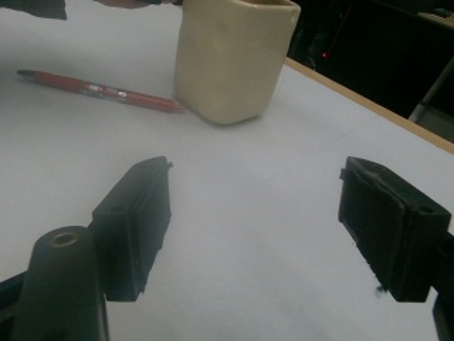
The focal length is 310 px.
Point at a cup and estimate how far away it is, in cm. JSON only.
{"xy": [236, 57], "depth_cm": 24.4}
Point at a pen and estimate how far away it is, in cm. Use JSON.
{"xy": [97, 90], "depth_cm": 27.7}
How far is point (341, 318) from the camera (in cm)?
16.6
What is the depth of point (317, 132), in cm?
32.8
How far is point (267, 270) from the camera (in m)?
0.179
